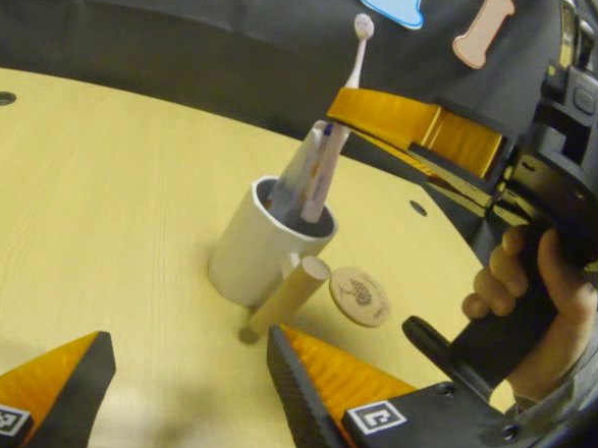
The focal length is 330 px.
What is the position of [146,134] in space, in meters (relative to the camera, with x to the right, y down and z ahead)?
(-0.224, -0.154, 0.432)

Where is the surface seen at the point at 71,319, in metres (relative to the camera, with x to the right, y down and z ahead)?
(-0.160, 0.086, 0.188)

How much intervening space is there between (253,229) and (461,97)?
746mm

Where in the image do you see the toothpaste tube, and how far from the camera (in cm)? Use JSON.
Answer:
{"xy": [300, 168], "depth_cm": 24.5}

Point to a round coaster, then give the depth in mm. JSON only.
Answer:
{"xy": [361, 295], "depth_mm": 414}

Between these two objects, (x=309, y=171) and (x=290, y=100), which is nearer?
(x=309, y=171)

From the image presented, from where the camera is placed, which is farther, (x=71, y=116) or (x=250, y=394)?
(x=71, y=116)

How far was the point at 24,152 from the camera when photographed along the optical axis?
27.3 cm

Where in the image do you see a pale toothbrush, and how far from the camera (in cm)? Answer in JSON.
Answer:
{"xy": [338, 131], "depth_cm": 22.1}

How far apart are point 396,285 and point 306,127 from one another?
0.43m

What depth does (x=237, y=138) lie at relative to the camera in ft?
1.89

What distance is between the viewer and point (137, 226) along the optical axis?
0.29 m

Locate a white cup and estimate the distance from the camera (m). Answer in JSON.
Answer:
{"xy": [256, 259], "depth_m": 0.258}

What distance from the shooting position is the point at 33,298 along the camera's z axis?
0.582ft

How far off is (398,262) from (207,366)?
1.313 feet

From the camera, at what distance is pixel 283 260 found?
25.5 centimetres

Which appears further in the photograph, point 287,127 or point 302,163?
point 287,127

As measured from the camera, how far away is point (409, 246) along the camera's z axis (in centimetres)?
61.3

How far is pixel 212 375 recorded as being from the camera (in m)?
0.23

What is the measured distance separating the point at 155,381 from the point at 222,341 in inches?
2.84

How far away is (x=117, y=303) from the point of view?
0.22 m
